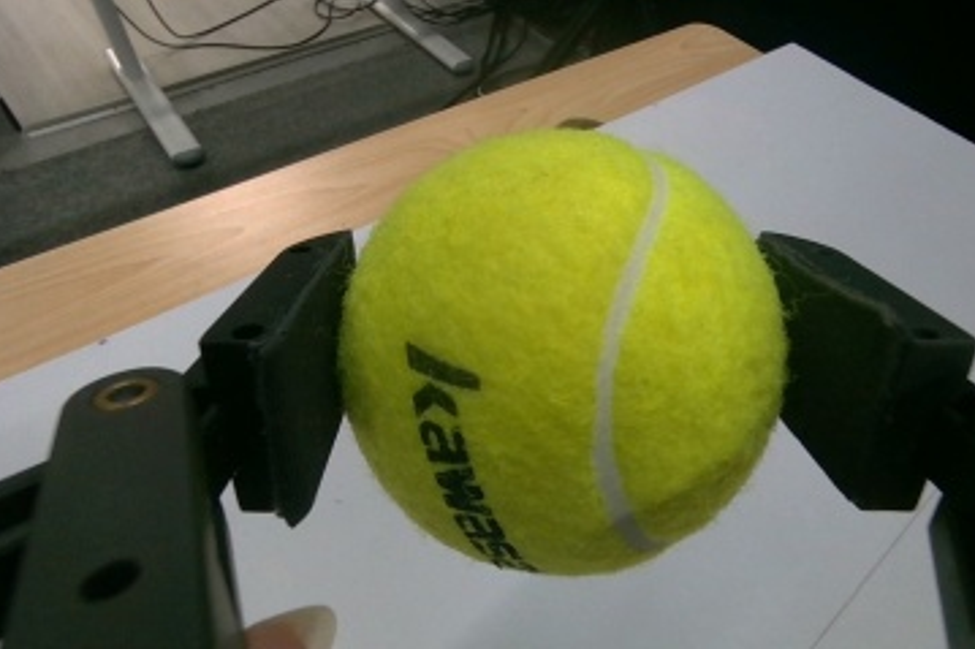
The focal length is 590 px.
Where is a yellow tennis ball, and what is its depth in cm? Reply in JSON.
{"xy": [566, 346], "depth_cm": 7.0}
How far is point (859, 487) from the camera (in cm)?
8.2
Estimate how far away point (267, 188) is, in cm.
38.6
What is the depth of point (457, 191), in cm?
7.9
